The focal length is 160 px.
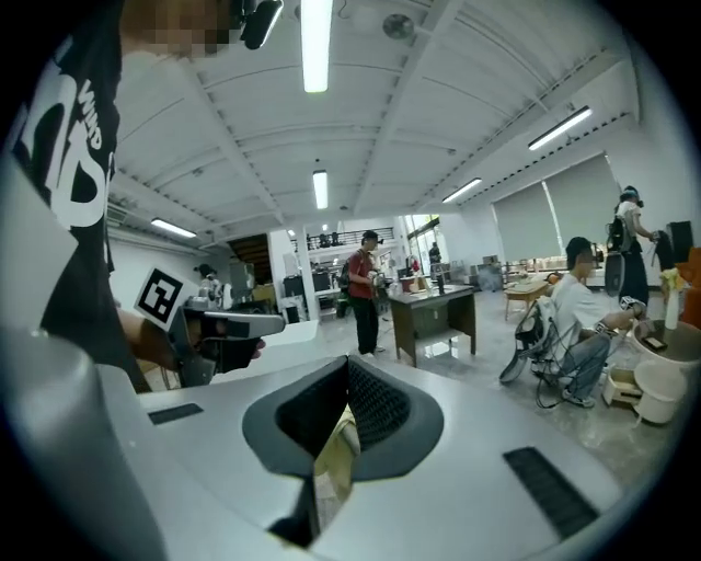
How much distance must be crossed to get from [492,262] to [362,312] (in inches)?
162.82

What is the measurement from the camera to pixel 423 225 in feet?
14.788

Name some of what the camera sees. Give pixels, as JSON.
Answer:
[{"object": "yellow clothing", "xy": [338, 451]}]

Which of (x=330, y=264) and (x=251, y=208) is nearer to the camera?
(x=251, y=208)

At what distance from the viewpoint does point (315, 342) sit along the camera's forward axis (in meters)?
1.383

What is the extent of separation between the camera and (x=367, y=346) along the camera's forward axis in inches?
73.55

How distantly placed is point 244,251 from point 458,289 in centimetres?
497.6

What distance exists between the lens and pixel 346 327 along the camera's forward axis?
323.0 cm

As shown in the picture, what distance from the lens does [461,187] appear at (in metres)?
2.827

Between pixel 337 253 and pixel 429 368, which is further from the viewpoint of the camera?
pixel 337 253

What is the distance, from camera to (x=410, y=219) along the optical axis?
4526 mm

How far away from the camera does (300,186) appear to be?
277.1cm

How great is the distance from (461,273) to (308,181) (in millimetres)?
4674

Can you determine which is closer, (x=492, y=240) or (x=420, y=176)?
(x=420, y=176)

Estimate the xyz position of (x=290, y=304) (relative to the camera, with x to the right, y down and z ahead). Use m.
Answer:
(-1.401, 0.604, 3.671)

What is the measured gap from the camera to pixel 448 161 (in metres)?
2.394

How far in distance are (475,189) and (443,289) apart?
393.4 centimetres

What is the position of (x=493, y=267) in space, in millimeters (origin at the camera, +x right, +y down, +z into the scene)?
(3677, -260, 3522)
